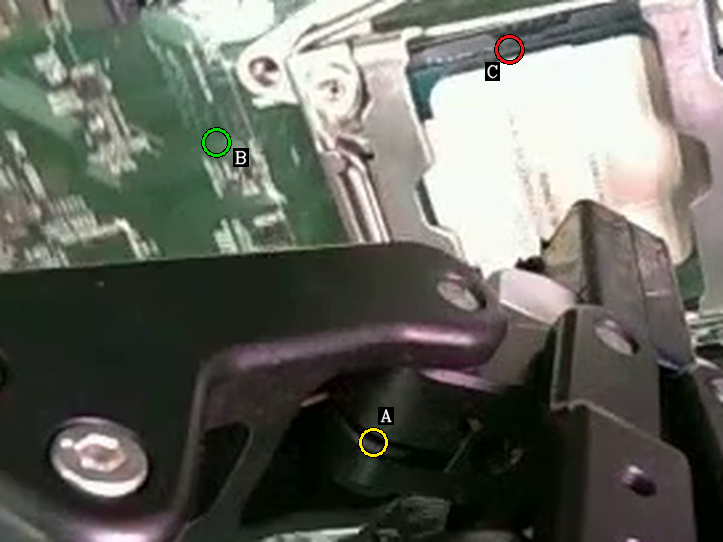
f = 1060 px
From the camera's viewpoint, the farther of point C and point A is point C.
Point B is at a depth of 20 centimeters.
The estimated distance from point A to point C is 9 centimeters.
